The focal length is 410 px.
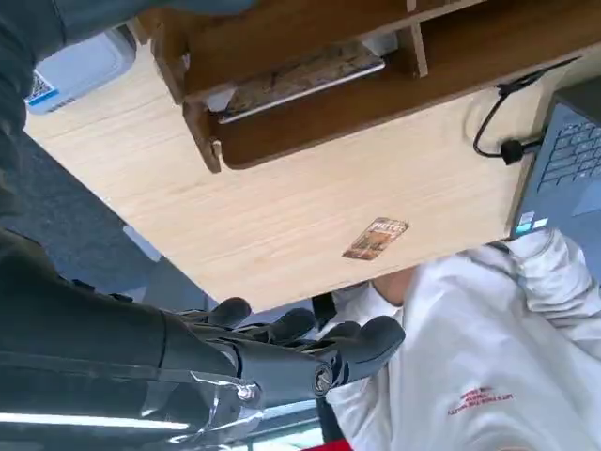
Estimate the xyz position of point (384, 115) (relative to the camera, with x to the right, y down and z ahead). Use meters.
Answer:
(0.038, -0.050, 0.184)

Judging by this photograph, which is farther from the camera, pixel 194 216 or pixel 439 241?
pixel 439 241

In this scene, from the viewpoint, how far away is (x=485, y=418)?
80.3 cm

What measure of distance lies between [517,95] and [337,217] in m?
0.217

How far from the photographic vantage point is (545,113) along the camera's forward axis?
1.361 ft

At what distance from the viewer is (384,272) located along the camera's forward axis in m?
0.614

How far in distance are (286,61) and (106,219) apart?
1430 mm

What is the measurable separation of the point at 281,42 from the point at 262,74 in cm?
1.7

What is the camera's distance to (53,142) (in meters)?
0.313

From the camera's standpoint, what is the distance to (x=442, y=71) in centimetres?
19.0

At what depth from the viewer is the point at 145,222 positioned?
409mm

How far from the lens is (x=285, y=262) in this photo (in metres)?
0.530

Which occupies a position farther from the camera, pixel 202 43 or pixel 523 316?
pixel 523 316

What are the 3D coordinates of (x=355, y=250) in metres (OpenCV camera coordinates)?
(0.073, 0.033, 0.543)

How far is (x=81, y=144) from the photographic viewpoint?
1.049 feet

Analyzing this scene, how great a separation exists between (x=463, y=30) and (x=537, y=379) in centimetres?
85.5

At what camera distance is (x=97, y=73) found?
0.804 ft

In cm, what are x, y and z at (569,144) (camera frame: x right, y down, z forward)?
(28.8, -8.7, 43.7)

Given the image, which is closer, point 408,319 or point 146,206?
point 146,206

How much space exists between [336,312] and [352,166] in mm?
553

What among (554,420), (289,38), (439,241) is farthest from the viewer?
(554,420)

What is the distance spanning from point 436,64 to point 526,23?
0.153 ft

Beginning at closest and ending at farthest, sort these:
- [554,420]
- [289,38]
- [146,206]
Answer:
[289,38], [146,206], [554,420]
